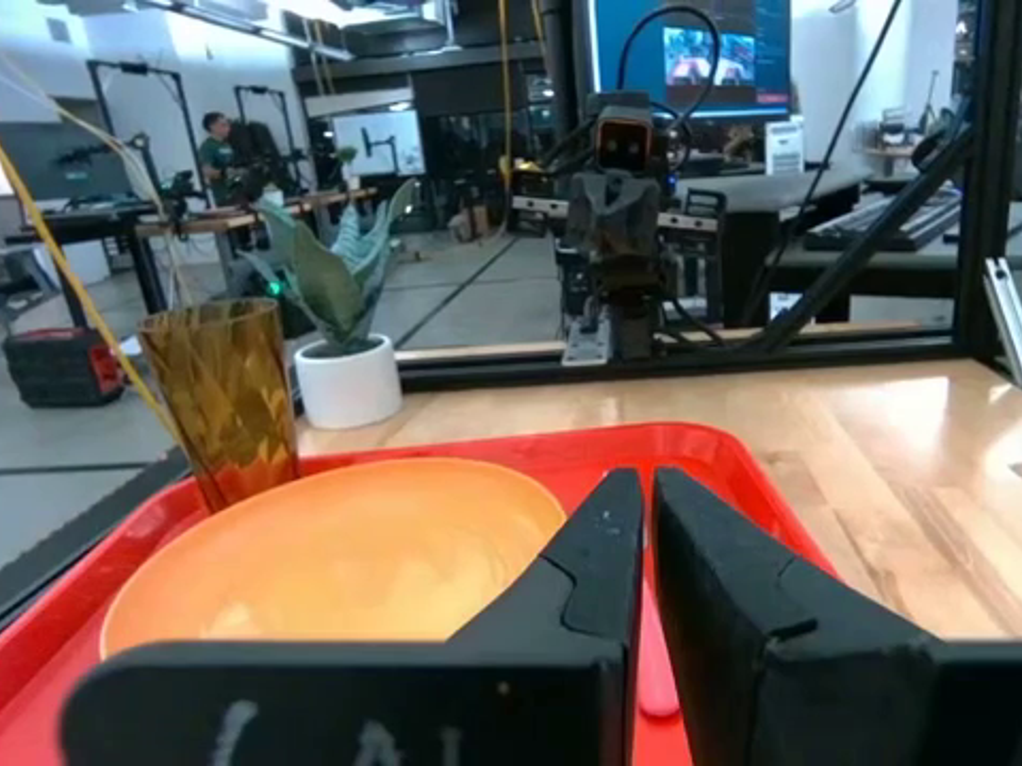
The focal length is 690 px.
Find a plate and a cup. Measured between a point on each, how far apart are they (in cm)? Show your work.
Plate: pixel (371, 552), depth ~ 46.3 cm
Cup: pixel (213, 341), depth ~ 45.2 cm
Offset across the image ~ 17.4 cm
Depth offset = 46.3 - 45.2 = 1.1 cm
Total distance = sqrt(offset across the image**2 + depth offset**2) = sqrt(17.4**2 + 1.1**2) = 17.4 cm
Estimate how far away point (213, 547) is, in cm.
43.8
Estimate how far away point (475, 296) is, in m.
4.396
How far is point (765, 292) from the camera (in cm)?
106.8
